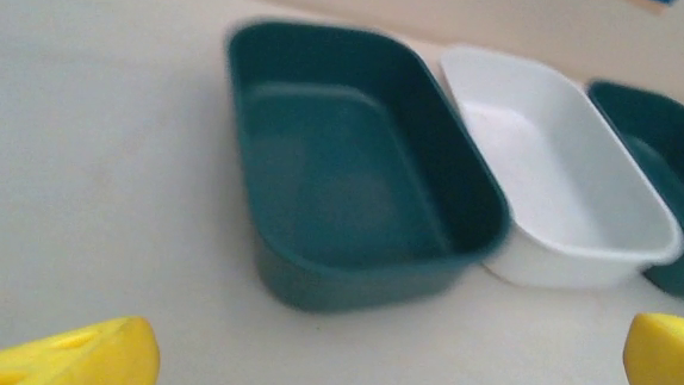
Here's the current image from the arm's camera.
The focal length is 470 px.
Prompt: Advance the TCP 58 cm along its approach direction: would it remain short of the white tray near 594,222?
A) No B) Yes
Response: A

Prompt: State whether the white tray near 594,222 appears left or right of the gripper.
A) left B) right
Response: B

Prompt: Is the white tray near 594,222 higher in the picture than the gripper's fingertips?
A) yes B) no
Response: A

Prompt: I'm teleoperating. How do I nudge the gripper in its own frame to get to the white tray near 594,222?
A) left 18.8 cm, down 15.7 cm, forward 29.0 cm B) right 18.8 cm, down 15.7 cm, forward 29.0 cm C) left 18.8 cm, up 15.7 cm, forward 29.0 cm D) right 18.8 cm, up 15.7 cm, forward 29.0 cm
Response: B

